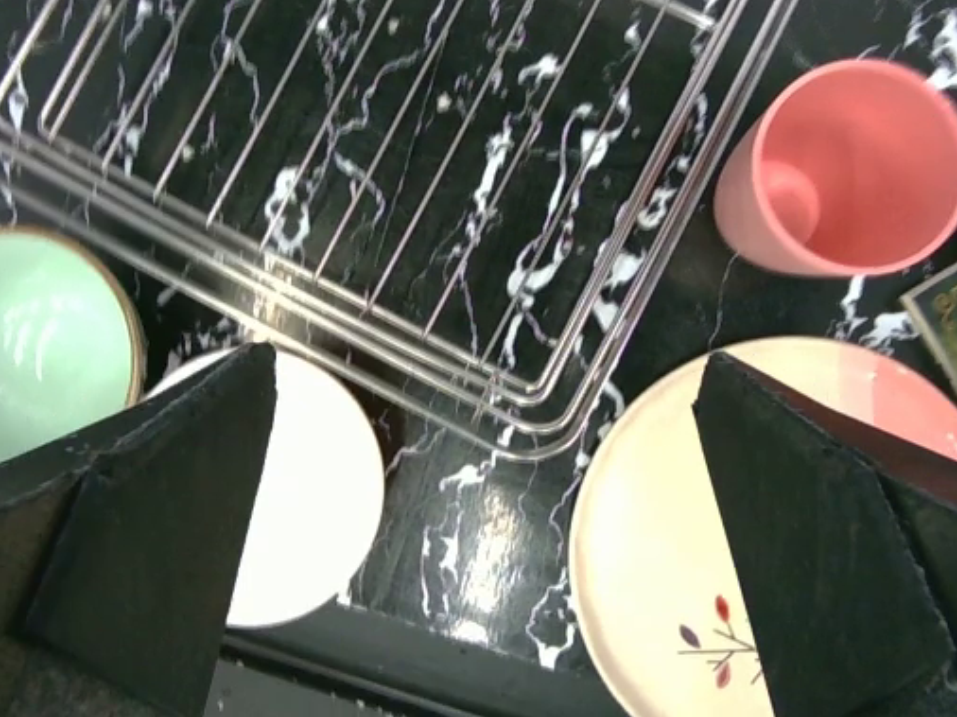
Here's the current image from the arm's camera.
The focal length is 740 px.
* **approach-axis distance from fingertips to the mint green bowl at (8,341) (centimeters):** 12.3
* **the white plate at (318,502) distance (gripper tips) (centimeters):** 20.9
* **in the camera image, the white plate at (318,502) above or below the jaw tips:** below
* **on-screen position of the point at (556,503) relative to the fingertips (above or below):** below
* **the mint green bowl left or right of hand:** left
